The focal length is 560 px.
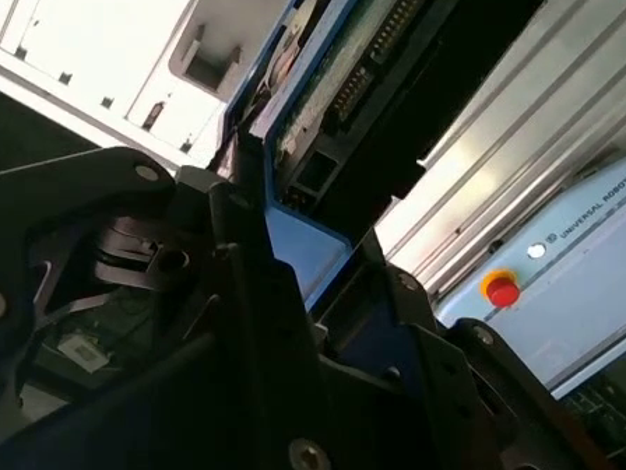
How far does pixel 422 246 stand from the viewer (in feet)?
1.95

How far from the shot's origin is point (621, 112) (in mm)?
527

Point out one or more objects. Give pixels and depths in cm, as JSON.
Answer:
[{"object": "disk", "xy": [372, 45], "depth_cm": 12.2}]

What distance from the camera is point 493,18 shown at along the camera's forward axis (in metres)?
0.12

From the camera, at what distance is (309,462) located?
0.07 m

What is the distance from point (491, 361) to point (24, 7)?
453mm

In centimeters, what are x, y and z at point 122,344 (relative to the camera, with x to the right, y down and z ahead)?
(-60.9, 35.0, 172.2)

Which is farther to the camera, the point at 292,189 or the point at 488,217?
the point at 488,217

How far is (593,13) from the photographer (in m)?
0.47

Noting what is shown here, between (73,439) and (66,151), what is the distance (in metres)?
1.45

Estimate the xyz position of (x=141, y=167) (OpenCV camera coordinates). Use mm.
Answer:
(-35, -14, 110)

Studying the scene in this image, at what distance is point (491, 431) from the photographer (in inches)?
3.62

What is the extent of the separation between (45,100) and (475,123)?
1.268 ft

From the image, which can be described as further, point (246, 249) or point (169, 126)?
point (169, 126)

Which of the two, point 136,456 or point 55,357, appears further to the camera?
point 55,357

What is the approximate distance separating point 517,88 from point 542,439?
1.478 ft

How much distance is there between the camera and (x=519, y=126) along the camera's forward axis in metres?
0.52

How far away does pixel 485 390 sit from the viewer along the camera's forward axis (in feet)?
0.39
